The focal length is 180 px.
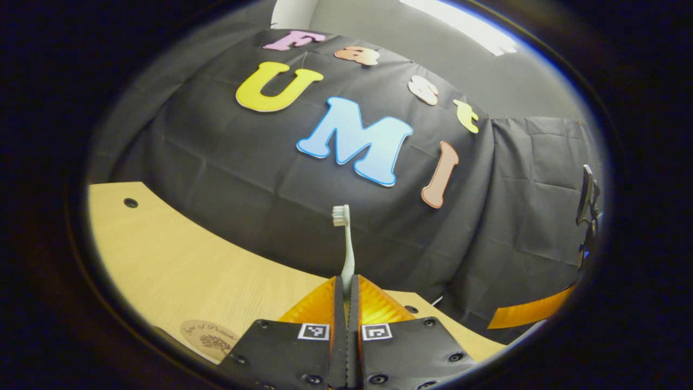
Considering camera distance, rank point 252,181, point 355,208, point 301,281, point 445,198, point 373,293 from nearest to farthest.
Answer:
point 373,293, point 301,281, point 252,181, point 355,208, point 445,198

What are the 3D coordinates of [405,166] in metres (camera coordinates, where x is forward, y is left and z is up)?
(0.712, -0.257, 0.159)

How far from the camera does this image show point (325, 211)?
630 millimetres

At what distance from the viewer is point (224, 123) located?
51.8cm

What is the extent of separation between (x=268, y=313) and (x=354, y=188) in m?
0.547

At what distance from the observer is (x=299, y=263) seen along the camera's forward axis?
0.602m

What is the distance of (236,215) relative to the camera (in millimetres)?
538

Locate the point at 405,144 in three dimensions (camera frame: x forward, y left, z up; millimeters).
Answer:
(714, -269, 276)

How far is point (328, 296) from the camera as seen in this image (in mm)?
99

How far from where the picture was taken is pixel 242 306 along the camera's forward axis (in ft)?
0.694

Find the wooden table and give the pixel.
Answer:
(179, 265)

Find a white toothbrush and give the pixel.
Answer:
[347,244]

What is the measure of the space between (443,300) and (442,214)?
24.10 inches

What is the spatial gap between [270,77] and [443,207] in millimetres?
1117

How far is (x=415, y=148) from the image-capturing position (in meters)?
0.727

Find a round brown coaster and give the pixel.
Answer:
(208, 336)

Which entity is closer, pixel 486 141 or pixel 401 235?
pixel 401 235

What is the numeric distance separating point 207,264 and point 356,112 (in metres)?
0.790

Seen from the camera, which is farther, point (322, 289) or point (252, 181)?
point (252, 181)

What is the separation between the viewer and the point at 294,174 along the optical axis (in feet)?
1.982
